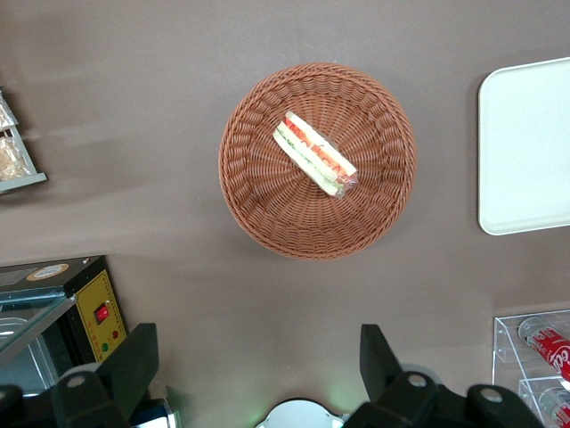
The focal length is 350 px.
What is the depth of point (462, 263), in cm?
61.1
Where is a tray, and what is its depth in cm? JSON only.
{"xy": [523, 98], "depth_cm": 52.7}
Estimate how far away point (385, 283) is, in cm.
62.6
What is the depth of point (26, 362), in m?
0.523
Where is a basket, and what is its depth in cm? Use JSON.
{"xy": [273, 201], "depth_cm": 57.5}
